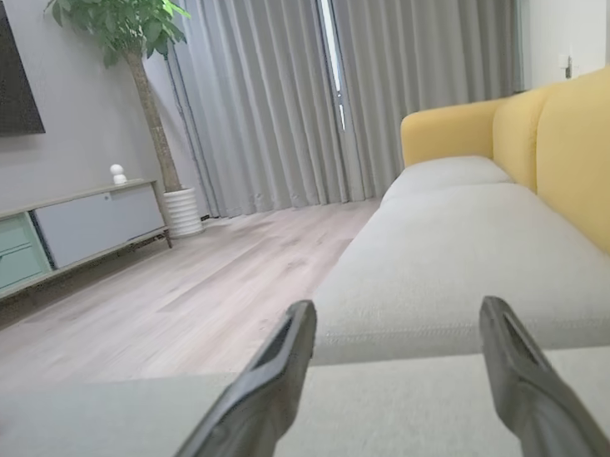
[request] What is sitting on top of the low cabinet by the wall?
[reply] A small white rounded object is sitting on top of the low cabinet.
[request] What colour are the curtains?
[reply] The curtains are grey.
[request] Work out how far the potted plant at x=126, y=13 is from the camera's viewpoint. Reply in plain English.
[reply] The distance between the lens and the potted plant at x=126, y=13 is 3.19 m.
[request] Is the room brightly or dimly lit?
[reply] Brightly lit, with soft, even light.
